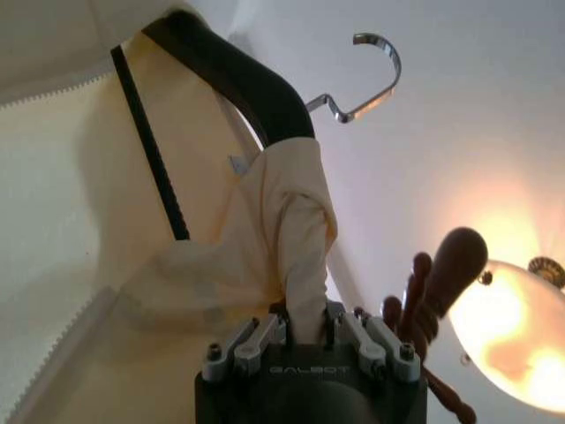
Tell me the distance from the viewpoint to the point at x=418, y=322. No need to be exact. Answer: 49 cm from the camera.
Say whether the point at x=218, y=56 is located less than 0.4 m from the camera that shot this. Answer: yes
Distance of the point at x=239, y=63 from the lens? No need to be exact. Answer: The point at x=239, y=63 sits about 24 cm away.
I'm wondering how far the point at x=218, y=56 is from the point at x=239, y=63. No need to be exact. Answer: I'd say 2 cm.
